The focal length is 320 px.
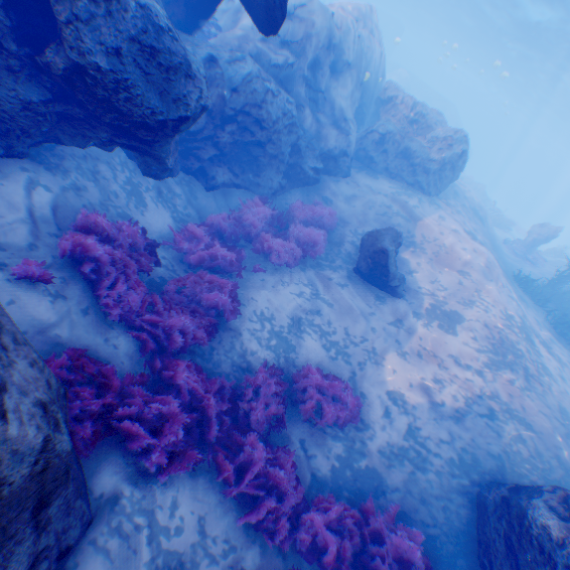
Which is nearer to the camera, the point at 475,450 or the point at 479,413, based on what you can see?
the point at 475,450

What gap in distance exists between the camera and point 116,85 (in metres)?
4.83

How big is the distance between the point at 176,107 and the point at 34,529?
229 inches

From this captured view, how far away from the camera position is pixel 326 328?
27.3 ft

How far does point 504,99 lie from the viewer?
5651 cm

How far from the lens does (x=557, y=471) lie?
270 inches

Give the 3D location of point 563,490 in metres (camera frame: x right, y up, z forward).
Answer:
(4.69, -3.45, 5.29)

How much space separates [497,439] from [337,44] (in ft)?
45.5

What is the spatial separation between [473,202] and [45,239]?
20.0 m

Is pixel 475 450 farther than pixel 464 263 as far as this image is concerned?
No

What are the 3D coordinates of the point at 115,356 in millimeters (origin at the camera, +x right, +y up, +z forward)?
(-2673, -1124, 5035)

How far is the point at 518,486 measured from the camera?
19.6 feet

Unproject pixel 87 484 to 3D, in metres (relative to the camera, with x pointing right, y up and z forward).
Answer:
(-2.30, -2.33, 3.71)

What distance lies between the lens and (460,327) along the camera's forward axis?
30.4 ft

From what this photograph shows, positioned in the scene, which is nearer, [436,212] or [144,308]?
[144,308]

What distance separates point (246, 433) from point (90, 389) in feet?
9.40

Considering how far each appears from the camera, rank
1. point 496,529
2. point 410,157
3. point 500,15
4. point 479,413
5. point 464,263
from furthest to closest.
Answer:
point 500,15 > point 410,157 > point 464,263 > point 479,413 > point 496,529

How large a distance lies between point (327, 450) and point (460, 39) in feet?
184

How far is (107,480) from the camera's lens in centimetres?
393

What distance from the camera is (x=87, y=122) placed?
5699mm

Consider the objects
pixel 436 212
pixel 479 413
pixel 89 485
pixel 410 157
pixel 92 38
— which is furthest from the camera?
pixel 410 157

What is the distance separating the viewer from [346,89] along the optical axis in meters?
13.0

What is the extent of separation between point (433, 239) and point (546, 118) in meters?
56.4
